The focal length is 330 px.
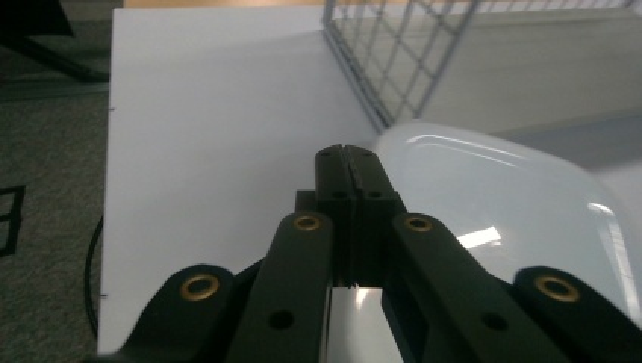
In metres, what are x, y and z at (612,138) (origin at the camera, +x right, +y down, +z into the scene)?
(0.242, -0.036, 0.271)

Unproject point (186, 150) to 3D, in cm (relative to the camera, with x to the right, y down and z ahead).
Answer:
(-8.2, -1.9, 20.0)

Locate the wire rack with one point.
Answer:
(394, 62)

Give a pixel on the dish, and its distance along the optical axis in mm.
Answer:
(491,204), 207 mm

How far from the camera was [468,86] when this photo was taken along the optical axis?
25.7cm

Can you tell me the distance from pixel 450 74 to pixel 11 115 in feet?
3.76

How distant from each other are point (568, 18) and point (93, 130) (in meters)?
1.07

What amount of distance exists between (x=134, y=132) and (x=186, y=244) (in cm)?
8.8

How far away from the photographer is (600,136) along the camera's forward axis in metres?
0.27

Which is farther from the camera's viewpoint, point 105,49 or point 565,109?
point 105,49

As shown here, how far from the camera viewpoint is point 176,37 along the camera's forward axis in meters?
0.27

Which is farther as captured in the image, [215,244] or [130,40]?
[130,40]

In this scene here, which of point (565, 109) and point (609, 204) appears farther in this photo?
point (565, 109)

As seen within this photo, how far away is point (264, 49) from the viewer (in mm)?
272

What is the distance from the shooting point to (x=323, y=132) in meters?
0.23

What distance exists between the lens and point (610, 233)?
212 millimetres

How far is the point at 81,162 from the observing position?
849 millimetres

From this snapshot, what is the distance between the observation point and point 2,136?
2.802 ft

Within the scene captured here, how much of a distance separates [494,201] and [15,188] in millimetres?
1019
